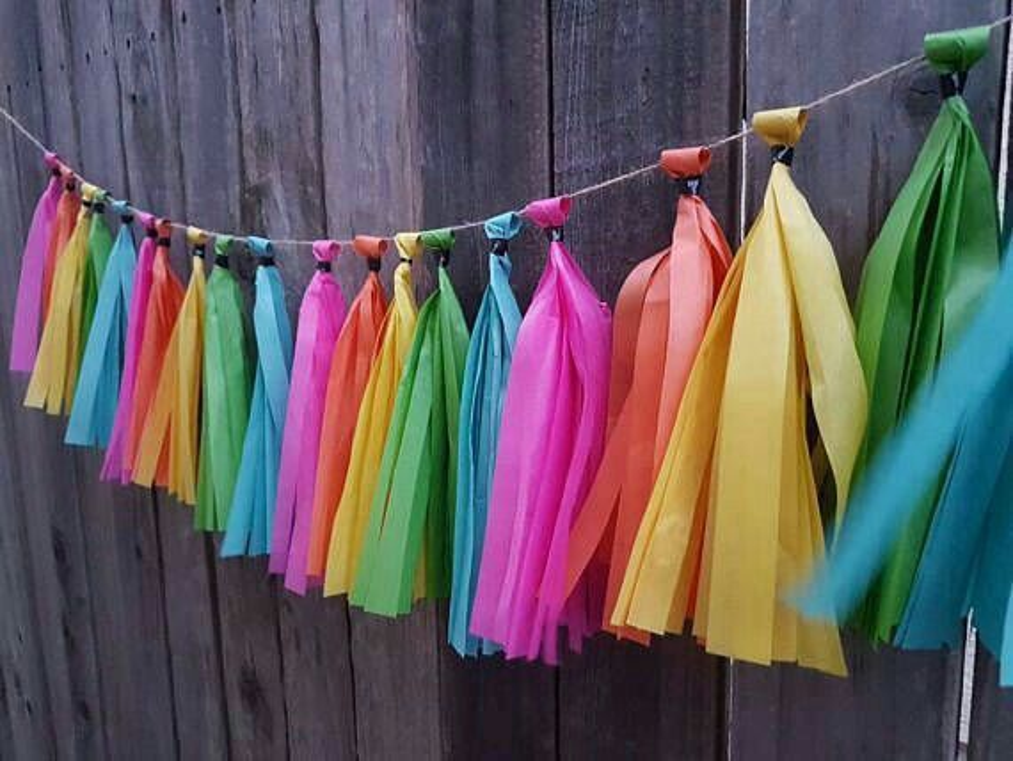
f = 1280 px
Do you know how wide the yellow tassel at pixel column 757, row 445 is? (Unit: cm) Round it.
11 centimetres
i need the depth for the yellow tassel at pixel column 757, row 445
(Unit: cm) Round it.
78 centimetres
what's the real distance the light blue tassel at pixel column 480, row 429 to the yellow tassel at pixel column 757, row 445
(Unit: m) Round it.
0.24 metres
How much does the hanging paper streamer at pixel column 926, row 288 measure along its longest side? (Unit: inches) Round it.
14 inches
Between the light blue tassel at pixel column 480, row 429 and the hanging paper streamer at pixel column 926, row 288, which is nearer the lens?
the hanging paper streamer
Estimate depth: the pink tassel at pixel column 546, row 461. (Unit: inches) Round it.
35 inches
